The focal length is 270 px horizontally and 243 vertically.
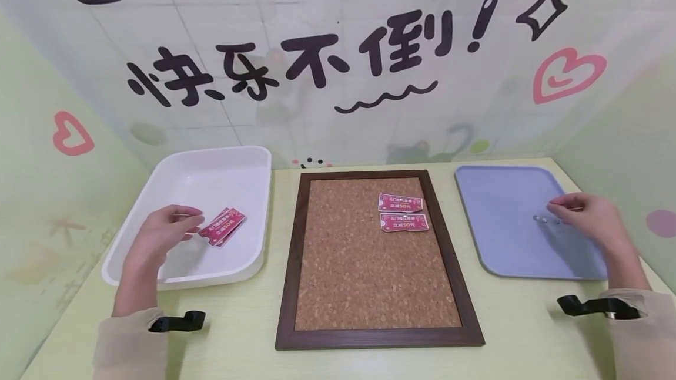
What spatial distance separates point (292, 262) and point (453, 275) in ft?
0.904

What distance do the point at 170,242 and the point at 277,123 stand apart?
1.049 ft

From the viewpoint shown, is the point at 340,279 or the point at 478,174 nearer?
the point at 340,279

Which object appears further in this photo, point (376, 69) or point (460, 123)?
point (460, 123)

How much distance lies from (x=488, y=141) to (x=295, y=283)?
528 mm

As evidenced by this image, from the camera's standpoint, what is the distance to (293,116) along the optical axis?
1.861ft

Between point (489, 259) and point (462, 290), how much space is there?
0.087 metres

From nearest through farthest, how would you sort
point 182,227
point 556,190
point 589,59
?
point 182,227, point 589,59, point 556,190

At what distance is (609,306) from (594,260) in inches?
5.96

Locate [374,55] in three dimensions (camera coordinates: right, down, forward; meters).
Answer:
(0.062, -0.250, 0.461)

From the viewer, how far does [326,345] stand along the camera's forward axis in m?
0.380

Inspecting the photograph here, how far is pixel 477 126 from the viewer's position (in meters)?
0.573

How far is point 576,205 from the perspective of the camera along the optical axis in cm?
45.1

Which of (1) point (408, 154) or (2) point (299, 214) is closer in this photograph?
(2) point (299, 214)

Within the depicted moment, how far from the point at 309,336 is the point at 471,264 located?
29.6 centimetres

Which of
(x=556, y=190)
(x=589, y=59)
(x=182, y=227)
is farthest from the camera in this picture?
(x=556, y=190)

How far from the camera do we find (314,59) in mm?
462

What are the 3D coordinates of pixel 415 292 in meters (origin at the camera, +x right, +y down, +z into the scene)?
(0.125, 0.183, 0.429)

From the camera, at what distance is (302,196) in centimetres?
59.6

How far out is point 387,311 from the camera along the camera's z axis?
413 mm

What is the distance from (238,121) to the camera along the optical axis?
0.581m

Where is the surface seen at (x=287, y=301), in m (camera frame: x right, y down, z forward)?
(-0.080, 0.196, 0.432)

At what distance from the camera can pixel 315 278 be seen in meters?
0.458
